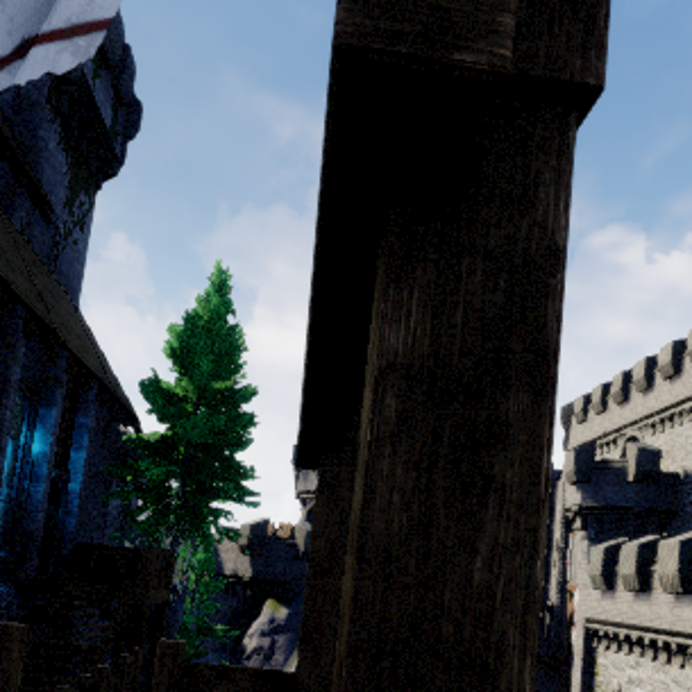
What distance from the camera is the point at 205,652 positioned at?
809 inches

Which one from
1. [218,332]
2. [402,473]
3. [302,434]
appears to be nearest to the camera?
[402,473]

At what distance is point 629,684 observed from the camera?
89.8 feet

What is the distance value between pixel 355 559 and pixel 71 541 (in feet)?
68.3

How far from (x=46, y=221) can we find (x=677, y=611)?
25.1 meters

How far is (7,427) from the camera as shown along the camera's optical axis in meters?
15.0

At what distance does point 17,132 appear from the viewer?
25748mm

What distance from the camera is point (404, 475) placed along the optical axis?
1.29 meters

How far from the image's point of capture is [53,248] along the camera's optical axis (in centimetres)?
2670

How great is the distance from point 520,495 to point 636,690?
30.8m

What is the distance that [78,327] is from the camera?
22474 mm

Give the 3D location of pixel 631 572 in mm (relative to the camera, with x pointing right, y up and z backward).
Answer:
(10994, -8856, -27026)

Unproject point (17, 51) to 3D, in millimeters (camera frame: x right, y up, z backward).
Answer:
(-1953, 1673, -4666)

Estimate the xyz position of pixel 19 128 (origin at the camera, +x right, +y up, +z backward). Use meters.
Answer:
(-10.94, 6.92, -25.81)

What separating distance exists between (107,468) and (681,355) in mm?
31524

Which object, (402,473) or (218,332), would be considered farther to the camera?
(218,332)

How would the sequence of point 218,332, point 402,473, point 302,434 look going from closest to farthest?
point 402,473
point 302,434
point 218,332

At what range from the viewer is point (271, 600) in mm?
39311

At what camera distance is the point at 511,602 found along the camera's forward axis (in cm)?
123

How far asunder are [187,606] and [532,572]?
39.2m

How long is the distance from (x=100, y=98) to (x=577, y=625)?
29.9m

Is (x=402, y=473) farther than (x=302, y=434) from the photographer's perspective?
No
